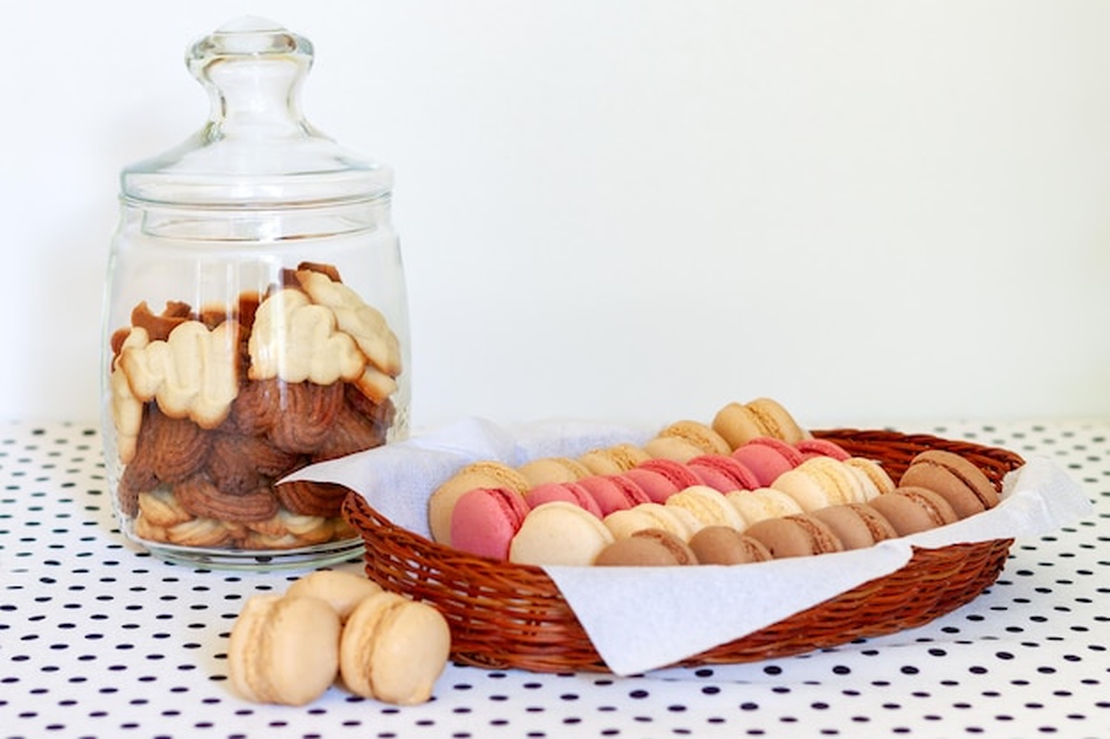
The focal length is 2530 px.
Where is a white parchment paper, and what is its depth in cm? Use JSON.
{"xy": [680, 596], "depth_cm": 90.2}
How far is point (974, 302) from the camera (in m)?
1.366
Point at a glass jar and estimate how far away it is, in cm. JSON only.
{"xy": [252, 321], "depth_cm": 104.3}
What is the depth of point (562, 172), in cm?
133.6
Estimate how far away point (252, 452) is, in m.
1.040
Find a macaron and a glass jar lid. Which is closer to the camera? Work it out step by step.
Macaron: at (394, 649), depth ≈ 89.9 cm
Glass jar lid: at (256, 133), depth ≈ 108.0 cm
Comparison: 89.9 < 108.0
Closer to the camera: macaron
